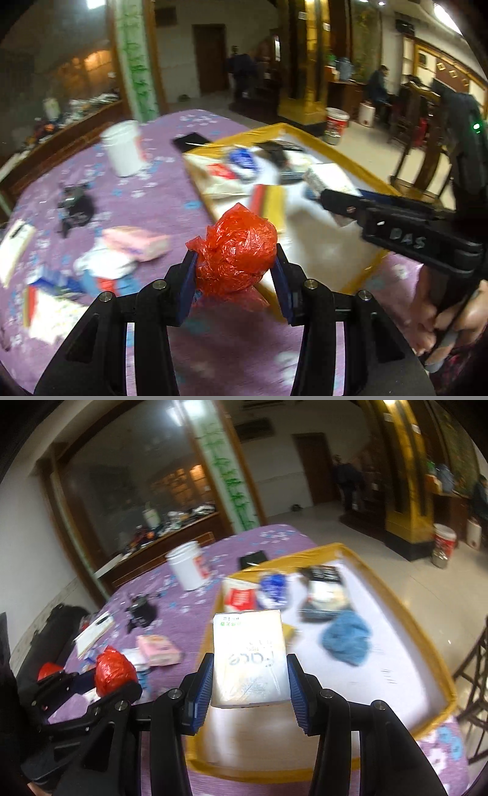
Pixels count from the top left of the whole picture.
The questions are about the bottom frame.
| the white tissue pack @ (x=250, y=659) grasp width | 0.043 meters |
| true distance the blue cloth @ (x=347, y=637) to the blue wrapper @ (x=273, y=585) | 0.151 meters |
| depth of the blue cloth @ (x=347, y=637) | 0.163 meters |
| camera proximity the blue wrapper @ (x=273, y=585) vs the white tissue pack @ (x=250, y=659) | The white tissue pack |
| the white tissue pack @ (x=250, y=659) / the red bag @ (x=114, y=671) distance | 0.096 meters |
